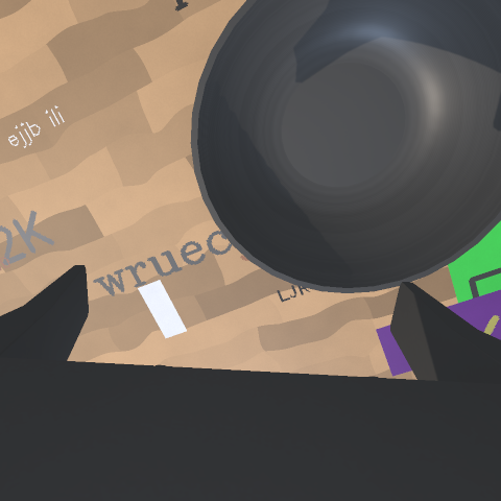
Query: What translation, sideways and vertical only, points the jaws at the bowl at <365, 134>?
Result: You'd go 7cm to the right and 3cm up.
Query: Robot, how far up or down in your own frame do you need to shift to line up with point <96, 172>?
Result: Looks like 1cm up.
Query: Give the horizontal offset in the image from the fingertips to point <96, 172>.
Result: 8cm to the left, more or less.
Query: Move the jaws to point at point <75, 97>: how far each way?
Result: It needs 8cm to the left and 5cm up.
Query: Robot, how far forward along the gripper's axis is the bowl at <365, 134> from your fingertips?
Result: 12cm from the fingertips.
